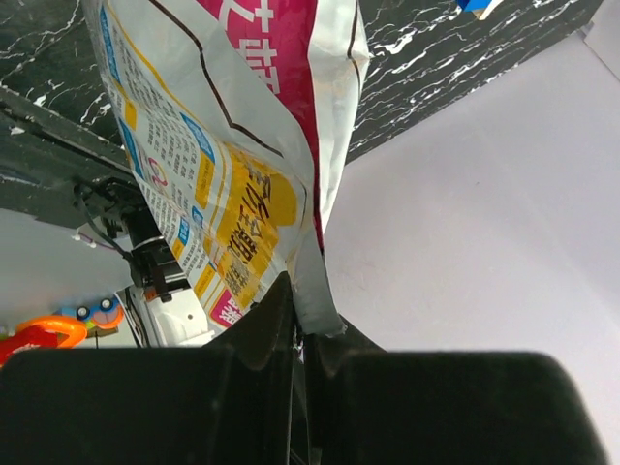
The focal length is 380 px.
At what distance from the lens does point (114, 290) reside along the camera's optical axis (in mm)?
809

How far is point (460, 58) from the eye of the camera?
0.582 meters

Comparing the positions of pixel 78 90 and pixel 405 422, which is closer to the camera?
pixel 405 422

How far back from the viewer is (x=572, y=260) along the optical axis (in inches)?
25.18

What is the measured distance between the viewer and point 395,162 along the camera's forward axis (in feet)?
2.455

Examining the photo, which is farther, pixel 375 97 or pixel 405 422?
pixel 375 97

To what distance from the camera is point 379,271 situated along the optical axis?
719mm

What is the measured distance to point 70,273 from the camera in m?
0.658

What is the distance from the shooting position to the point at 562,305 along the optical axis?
62.9 centimetres

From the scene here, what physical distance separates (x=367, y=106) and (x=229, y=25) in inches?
19.42

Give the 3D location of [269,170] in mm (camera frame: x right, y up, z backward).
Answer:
(-11, 22, -129)

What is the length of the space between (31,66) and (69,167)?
145mm

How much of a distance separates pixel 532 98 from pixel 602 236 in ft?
0.921

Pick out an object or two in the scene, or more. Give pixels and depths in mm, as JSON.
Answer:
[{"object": "bag", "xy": [223, 145], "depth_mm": 144}]

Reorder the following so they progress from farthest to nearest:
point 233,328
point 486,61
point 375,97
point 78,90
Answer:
1. point 486,61
2. point 375,97
3. point 78,90
4. point 233,328

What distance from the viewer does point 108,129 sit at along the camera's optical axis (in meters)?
0.401

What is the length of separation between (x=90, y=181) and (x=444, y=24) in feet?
1.613

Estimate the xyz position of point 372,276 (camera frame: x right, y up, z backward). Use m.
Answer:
(0.132, -0.078, -0.721)
